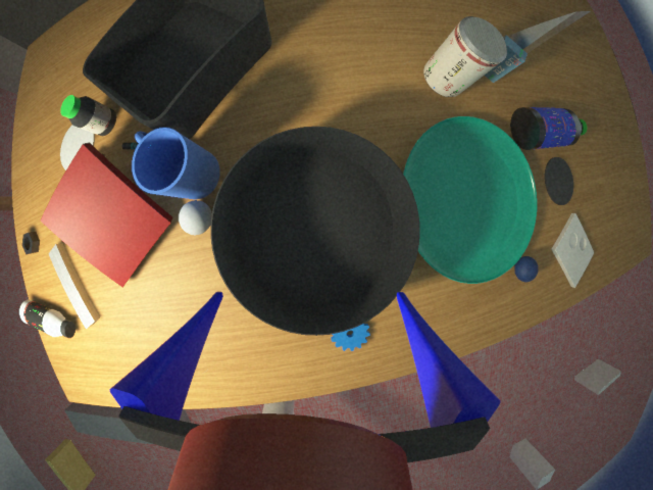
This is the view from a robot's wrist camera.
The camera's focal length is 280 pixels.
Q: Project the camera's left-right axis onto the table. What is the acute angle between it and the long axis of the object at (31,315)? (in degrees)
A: 7
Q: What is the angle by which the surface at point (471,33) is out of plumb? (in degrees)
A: 89
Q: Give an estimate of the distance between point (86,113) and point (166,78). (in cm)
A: 12.8
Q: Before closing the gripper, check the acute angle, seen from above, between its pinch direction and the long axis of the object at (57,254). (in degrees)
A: 58
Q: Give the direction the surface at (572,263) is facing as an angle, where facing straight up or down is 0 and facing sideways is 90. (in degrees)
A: 0
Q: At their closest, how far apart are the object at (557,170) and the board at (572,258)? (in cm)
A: 2.4
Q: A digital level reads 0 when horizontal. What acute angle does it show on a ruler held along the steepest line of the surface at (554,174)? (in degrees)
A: 0
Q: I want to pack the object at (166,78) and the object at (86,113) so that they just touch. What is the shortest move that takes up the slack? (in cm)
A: 2.0
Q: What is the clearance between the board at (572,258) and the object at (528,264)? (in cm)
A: 6.7
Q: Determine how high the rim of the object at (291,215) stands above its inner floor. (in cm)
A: 7.9
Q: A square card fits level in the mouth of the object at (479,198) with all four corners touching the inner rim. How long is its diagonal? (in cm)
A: 23.0
